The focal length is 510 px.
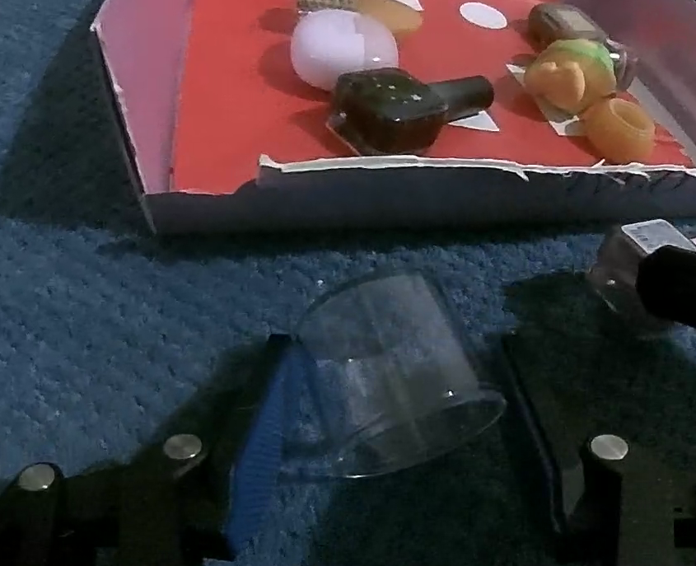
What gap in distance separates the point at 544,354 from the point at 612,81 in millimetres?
146

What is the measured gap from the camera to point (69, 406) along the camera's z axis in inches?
4.37

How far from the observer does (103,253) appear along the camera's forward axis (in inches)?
5.46

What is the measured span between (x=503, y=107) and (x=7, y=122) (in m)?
0.221

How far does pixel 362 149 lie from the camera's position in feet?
0.570

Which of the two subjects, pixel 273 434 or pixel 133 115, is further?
pixel 133 115

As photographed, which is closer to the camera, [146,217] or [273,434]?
[273,434]

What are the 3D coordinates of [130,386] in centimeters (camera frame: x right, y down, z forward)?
(-5.5, 2.7, 11.8)

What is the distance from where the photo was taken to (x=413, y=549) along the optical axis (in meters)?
0.107

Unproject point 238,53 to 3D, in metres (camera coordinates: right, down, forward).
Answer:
(-0.051, -0.101, 0.207)

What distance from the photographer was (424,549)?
0.352ft

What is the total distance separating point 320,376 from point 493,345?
0.060 meters

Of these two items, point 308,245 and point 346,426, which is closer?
point 346,426

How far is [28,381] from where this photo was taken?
4.39 inches

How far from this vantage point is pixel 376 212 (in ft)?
0.484

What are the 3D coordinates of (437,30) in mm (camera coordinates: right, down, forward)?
(50, -144, 261)

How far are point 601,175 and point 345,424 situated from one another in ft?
0.355

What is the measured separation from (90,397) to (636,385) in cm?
15.9

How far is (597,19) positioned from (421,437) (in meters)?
0.368

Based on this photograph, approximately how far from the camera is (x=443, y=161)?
0.124m

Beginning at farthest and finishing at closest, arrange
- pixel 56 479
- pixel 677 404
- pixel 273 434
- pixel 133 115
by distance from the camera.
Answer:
pixel 677 404, pixel 133 115, pixel 273 434, pixel 56 479

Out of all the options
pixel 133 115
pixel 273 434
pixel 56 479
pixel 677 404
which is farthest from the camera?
pixel 677 404

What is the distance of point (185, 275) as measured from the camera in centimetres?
14.0
